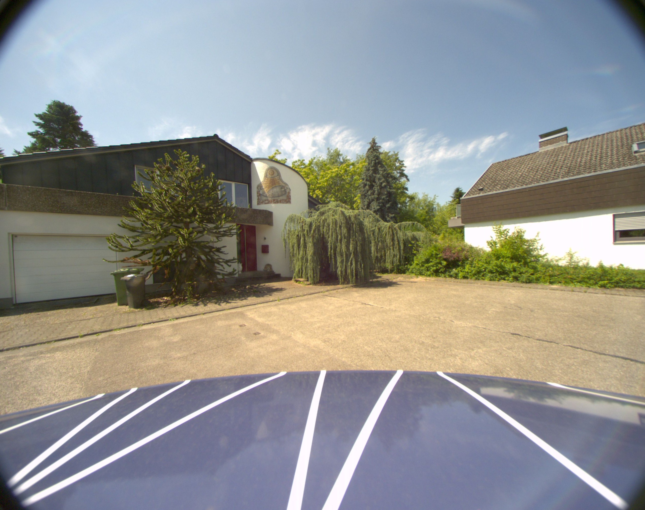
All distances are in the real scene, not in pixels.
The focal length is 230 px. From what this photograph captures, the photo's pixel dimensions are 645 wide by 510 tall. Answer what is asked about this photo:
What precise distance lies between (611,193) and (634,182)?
1.91ft

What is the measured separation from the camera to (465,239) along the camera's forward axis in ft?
42.1

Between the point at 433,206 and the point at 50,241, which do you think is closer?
the point at 50,241

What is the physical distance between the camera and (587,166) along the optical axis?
9862 mm

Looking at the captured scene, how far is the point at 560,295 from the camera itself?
629 cm

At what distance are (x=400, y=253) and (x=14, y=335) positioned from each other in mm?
13610

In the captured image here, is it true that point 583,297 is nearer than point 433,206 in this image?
Yes

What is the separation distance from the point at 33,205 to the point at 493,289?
568 inches

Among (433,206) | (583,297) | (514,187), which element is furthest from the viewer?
(433,206)

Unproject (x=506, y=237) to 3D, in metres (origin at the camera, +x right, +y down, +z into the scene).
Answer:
(7.66, -0.82, 9.48)

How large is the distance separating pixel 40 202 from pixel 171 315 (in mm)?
5528

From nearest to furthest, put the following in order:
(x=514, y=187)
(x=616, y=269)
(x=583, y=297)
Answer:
(x=583, y=297), (x=616, y=269), (x=514, y=187)

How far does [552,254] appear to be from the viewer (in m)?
10.2

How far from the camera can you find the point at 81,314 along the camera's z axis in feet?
21.2

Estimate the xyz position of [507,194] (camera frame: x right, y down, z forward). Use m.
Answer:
(9.09, -3.09, 11.20)

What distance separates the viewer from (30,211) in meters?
6.70

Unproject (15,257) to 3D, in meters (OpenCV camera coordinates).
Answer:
(-9.18, 0.00, 6.73)

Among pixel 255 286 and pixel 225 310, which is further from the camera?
pixel 255 286

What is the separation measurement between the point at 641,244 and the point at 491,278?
5.30 m

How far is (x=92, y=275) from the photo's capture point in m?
7.73

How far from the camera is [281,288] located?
9.74 meters

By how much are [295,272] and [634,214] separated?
13.5 m

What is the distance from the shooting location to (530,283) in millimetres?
8019
